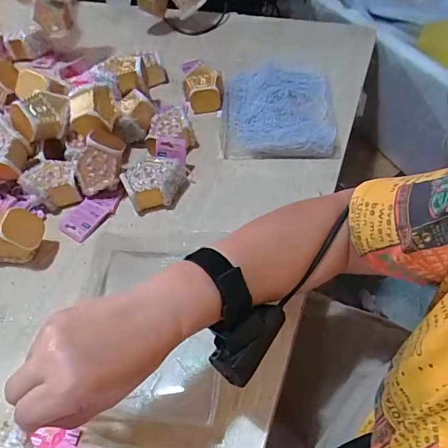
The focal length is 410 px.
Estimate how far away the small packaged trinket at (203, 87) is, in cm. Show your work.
Edge pixels: (200, 61), (200, 114)
Actual size ~ 9.1 cm
Apparent size = 114 - 61 = 53 px
Depth = focal length * actual size / apparent size = 410 * 9.1 / 53 = 70.4 cm
